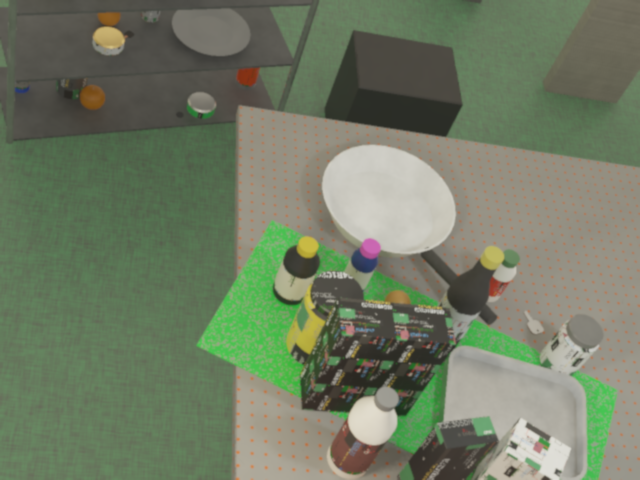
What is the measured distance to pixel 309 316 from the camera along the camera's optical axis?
142.3 centimetres

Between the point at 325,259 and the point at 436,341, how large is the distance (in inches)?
14.22

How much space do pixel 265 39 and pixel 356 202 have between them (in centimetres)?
134.3

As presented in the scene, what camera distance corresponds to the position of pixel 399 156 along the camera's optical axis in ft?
5.86

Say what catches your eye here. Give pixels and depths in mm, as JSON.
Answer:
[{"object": "bottle", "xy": [363, 434], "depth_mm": 1317}]

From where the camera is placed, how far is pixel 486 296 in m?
1.48

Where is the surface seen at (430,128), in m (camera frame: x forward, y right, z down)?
(2.919, 0.325, -0.328)

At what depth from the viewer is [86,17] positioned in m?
2.81

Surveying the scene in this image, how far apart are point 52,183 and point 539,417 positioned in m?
1.64

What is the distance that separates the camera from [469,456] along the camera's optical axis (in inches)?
52.36

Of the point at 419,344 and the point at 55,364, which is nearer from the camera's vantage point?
the point at 419,344

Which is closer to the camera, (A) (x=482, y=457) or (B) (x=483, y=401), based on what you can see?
(A) (x=482, y=457)

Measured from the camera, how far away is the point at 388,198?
1762 millimetres

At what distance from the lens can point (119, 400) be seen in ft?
7.81

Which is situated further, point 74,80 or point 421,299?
point 74,80

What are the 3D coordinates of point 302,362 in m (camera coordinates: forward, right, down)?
(1.498, -0.026, 0.185)

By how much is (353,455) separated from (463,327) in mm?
291

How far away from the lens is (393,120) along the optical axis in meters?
2.89
